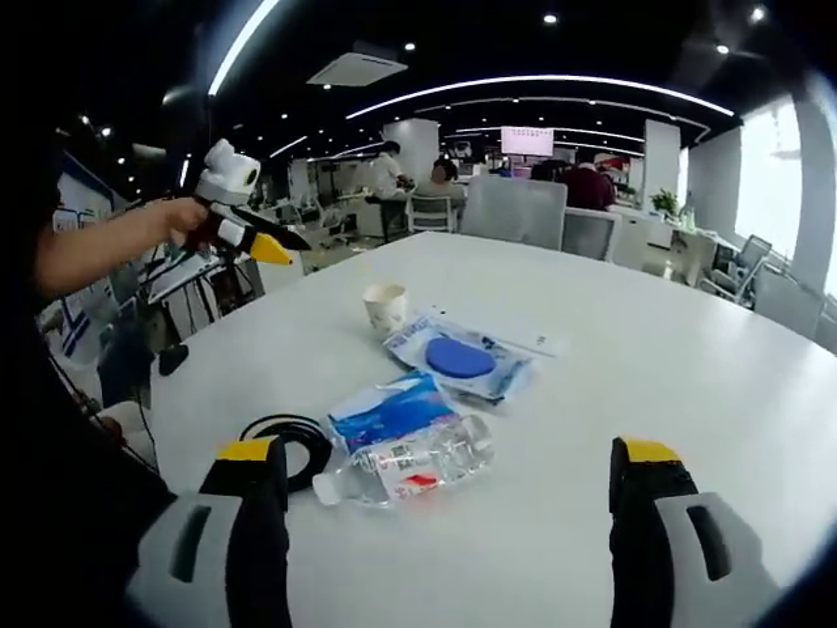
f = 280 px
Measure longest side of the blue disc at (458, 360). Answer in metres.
0.104 m end to end.
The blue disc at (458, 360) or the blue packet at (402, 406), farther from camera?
The blue disc is further away.
